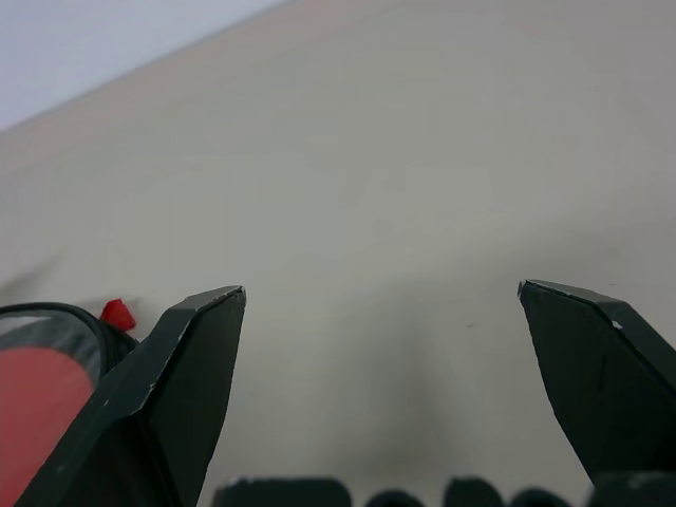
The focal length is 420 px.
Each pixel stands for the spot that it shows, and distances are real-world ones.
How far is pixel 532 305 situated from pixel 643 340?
31 mm

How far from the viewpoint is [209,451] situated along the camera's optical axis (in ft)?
0.25

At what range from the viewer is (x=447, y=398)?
0.452 ft

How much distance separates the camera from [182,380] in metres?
0.07

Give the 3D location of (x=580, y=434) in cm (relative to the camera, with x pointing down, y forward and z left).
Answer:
(3.4, 7.7, -4.7)

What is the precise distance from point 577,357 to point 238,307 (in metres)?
0.07

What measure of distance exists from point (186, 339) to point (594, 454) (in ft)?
0.24

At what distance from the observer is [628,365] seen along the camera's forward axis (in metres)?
0.07

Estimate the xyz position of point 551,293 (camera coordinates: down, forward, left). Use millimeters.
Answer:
(8, 88, -47)

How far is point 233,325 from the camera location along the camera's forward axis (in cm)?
9.6

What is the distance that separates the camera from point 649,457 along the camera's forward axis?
2.45 inches

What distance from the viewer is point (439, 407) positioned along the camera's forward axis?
0.14 meters

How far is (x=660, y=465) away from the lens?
6.1 cm

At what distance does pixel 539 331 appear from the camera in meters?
0.09

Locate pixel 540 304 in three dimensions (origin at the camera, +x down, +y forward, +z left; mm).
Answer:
(11, 94, -47)
